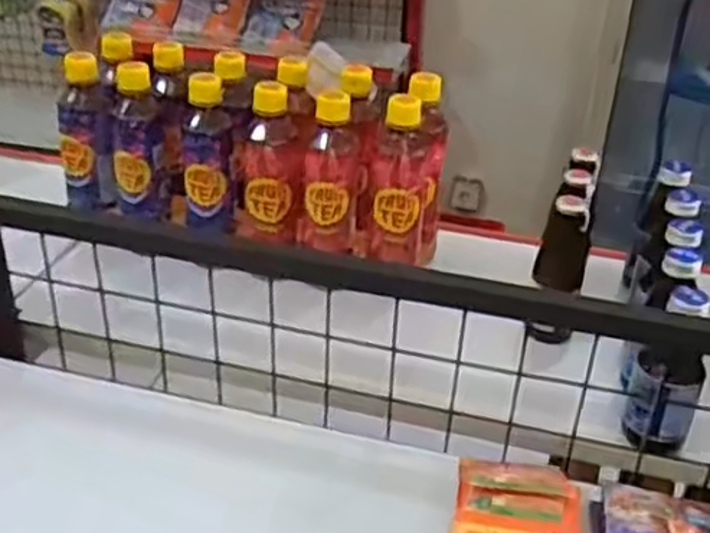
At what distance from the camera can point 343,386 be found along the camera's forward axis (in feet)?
2.342

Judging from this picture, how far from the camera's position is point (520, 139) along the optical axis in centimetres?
265.1

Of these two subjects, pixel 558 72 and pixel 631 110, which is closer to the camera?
pixel 631 110

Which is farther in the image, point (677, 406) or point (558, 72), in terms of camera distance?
point (558, 72)

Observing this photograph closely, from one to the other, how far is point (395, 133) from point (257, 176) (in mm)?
136

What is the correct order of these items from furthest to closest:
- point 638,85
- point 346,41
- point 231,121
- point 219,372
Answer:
point 346,41, point 638,85, point 231,121, point 219,372

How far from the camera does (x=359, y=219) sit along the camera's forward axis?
2.879ft

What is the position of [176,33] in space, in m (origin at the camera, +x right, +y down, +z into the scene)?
(-0.500, -0.651, 2.389)

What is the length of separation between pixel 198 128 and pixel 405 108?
0.205 meters

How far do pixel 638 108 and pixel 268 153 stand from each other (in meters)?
1.106

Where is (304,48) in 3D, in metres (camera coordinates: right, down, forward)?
(-0.145, -0.626, 2.455)

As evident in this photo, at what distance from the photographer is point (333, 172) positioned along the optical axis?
798 mm

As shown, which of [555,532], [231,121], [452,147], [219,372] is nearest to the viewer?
[555,532]

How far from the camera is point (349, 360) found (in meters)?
0.702

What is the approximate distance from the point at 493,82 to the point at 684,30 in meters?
0.985

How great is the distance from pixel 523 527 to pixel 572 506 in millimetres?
53

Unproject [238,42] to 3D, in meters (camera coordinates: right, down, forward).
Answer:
(-0.327, -0.628, 2.394)

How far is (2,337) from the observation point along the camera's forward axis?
2.563 feet

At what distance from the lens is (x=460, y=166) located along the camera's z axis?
2644mm

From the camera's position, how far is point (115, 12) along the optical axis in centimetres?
253.6

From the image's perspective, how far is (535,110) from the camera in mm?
2624

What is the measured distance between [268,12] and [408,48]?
0.402m

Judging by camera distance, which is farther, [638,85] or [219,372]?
[638,85]
